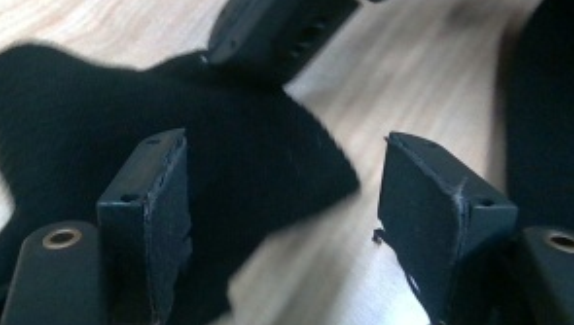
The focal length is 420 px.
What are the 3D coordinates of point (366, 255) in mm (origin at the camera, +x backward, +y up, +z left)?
(-123, -26, -22)

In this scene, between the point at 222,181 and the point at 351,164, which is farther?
the point at 351,164

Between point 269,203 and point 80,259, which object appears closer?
point 80,259

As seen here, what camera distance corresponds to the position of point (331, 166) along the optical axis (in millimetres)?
124

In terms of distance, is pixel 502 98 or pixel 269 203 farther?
pixel 502 98

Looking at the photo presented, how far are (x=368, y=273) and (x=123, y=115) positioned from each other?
0.08m

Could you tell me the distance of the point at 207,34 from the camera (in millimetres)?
157

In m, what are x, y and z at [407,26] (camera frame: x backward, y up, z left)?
(-0.171, 0.054, -0.048)

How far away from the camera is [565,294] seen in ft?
0.19

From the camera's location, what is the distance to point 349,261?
12.2cm

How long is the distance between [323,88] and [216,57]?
47 mm

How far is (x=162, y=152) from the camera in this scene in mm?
81

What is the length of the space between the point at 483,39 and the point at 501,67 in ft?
0.05

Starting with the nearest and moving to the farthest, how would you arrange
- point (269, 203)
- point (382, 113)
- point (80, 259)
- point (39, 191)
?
1. point (80, 259)
2. point (39, 191)
3. point (269, 203)
4. point (382, 113)

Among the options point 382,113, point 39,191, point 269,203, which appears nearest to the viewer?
point 39,191

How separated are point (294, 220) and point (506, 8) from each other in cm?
13.3

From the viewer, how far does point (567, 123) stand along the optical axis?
14.5cm

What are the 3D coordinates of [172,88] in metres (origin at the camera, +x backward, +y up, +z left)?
(-0.112, 0.020, 0.031)

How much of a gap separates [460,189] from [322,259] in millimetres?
57

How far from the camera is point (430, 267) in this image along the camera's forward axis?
7.8 centimetres

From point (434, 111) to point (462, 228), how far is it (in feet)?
0.29

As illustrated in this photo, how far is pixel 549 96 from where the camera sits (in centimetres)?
15.0

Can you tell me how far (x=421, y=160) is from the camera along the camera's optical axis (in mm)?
83
